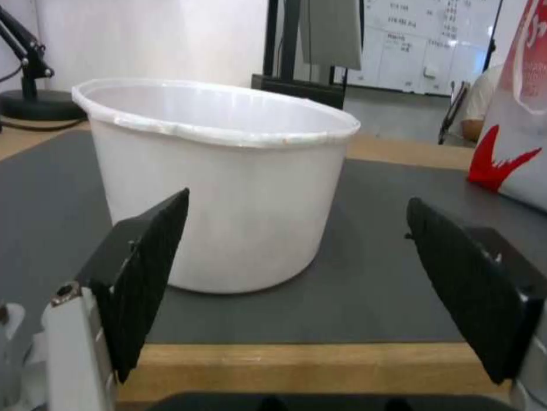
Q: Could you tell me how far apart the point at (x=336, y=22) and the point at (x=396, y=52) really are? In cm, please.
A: 130.0 cm
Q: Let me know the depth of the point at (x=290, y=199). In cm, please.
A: 19.8 cm
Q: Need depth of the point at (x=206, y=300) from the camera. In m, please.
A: 0.206 m
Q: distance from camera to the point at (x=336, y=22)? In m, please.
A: 1.709 m
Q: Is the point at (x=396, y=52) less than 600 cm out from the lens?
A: yep
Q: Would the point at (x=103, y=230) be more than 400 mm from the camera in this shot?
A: nope
